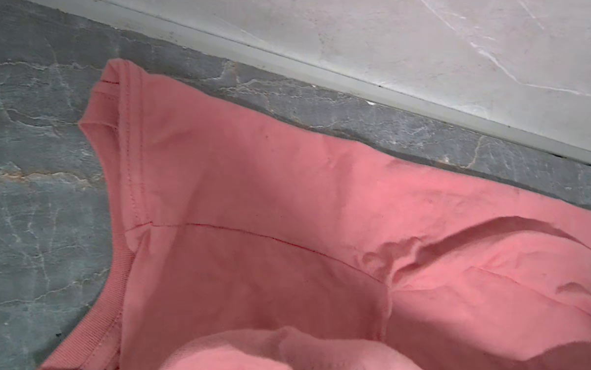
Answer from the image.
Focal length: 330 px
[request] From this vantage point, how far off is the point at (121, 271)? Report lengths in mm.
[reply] approximately 241 mm
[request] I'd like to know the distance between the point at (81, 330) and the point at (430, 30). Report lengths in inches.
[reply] approximately 14.1 in
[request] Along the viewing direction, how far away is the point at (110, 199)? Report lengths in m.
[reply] approximately 0.248 m
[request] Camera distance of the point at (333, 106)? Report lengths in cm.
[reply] approximately 33.6 cm
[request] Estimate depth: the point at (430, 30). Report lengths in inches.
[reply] approximately 12.3 in
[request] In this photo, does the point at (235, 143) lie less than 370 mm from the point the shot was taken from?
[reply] yes
